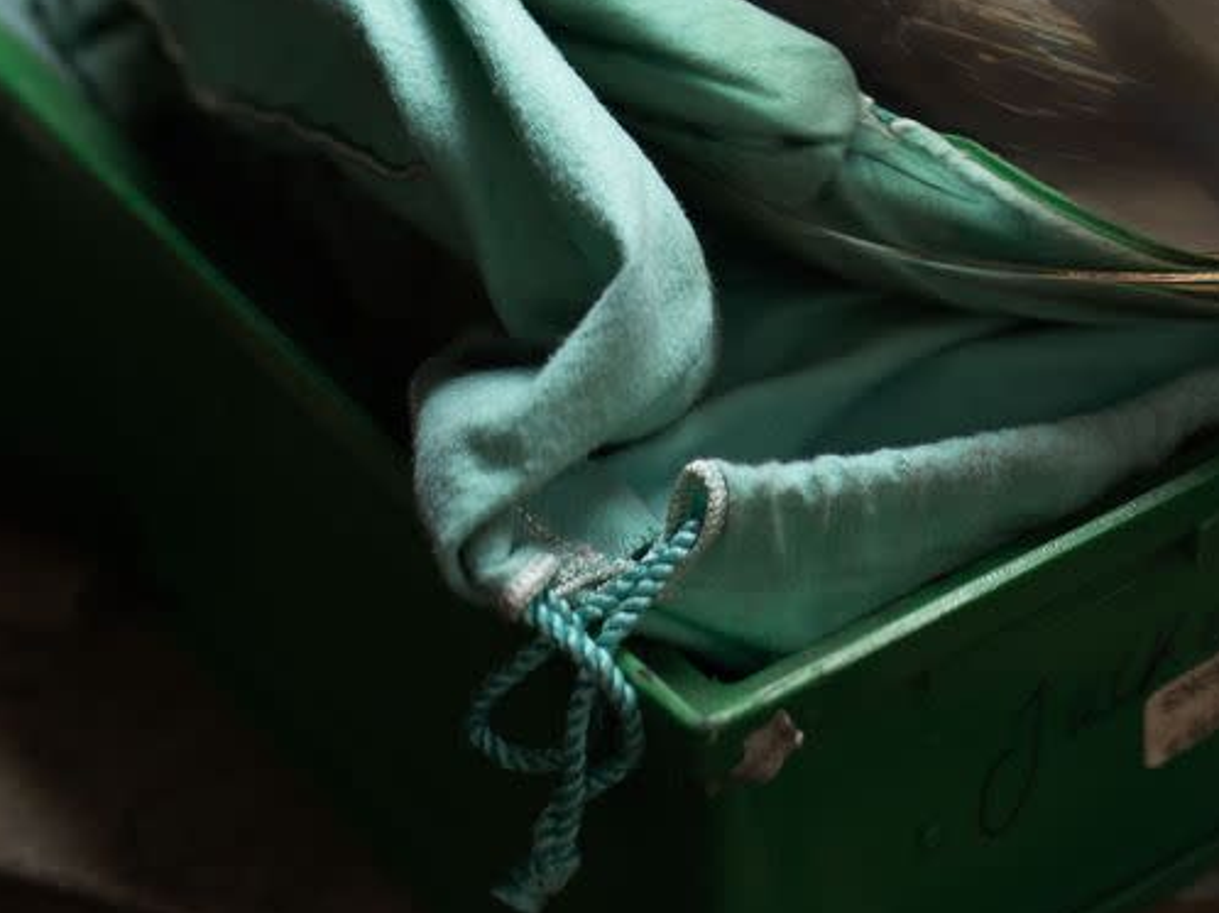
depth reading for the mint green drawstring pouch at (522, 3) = 126 centimeters
